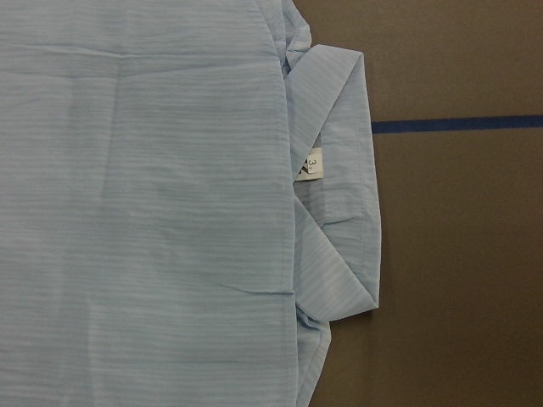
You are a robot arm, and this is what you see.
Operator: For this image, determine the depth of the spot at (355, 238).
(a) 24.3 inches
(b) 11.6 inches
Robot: b
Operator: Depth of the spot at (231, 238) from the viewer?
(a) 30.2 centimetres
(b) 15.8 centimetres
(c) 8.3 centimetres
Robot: a
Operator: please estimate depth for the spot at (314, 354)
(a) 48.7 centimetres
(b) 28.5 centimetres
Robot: b
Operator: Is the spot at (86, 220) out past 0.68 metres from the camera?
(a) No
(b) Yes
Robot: a
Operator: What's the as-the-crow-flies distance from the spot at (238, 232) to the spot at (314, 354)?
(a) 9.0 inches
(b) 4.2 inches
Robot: b
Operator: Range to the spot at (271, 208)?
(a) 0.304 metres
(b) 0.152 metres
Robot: a
